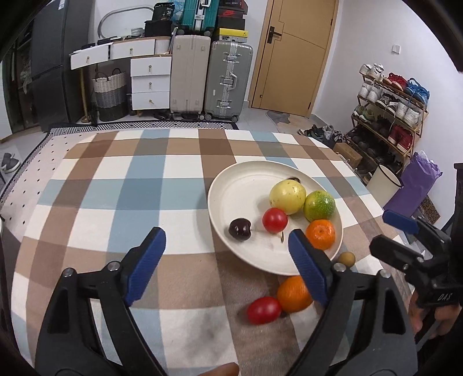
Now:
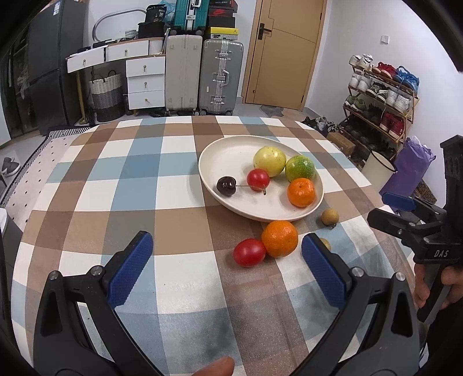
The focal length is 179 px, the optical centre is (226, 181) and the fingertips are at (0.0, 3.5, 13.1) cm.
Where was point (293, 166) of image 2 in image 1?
[314, 205]
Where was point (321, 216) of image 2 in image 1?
[338, 259]
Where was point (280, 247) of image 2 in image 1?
[296, 306]
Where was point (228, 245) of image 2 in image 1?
[240, 299]
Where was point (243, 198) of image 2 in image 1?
[257, 241]
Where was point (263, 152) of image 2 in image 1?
[282, 189]
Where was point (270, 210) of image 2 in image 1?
[286, 257]
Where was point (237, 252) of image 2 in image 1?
[250, 310]
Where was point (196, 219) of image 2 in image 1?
[205, 267]
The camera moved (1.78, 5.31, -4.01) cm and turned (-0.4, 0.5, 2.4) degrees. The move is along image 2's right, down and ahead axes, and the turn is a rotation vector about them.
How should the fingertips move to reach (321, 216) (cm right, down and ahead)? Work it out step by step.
In image 1: (338, 259)
Lens distortion: too large to triangulate
Estimated depth ≈ 25.5 cm
Right of the camera ≈ 15.4 cm
Down from the camera ≈ 5.6 cm
Offset = (right, down, depth) − fingertips = (15.4, 5.6, 25.5) − (0.0, 3.5, 13.1) = (15.4, 2.1, 12.4) cm
Is that point where the fingertips would close? no
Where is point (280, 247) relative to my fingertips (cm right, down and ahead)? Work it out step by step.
In image 1: (296, 306)
Lens distortion: too large to triangulate
Estimated depth ≈ 18.5 cm
Right of the camera ≈ 6.1 cm
Down from the camera ≈ 7.5 cm
Offset = (right, down, depth) − fingertips = (6.1, 7.5, 18.5) − (0.0, 3.5, 13.1) = (6.1, 4.0, 5.4) cm
Is that point where the fingertips would close? no
